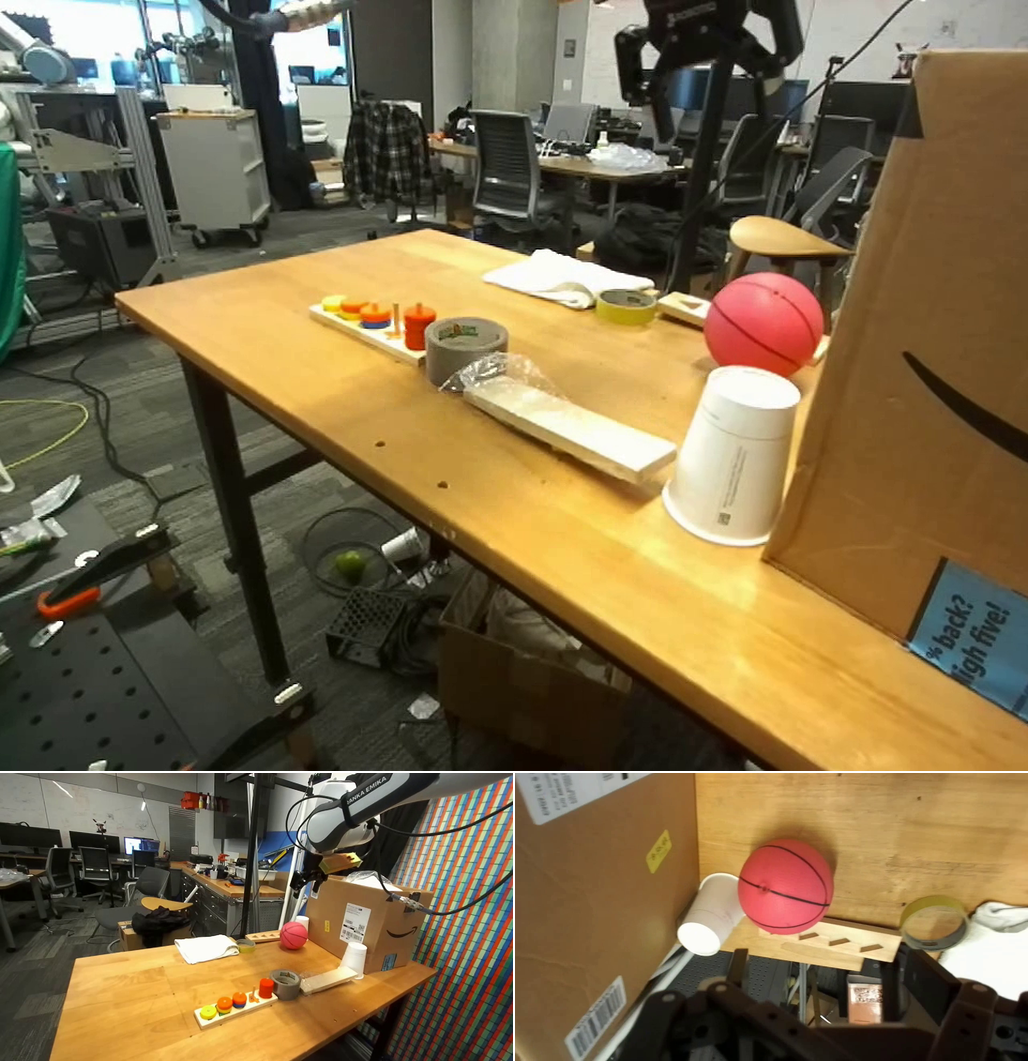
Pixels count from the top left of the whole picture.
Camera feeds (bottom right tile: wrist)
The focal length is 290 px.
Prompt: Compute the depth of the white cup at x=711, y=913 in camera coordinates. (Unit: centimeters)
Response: About 39.5 cm

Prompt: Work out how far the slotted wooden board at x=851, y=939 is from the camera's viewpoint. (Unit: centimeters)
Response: About 44.6 cm

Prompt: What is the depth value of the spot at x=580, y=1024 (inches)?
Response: About 10.5 in

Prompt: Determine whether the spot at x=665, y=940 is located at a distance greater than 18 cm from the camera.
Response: Yep

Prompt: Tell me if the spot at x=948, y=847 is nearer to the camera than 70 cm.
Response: Yep

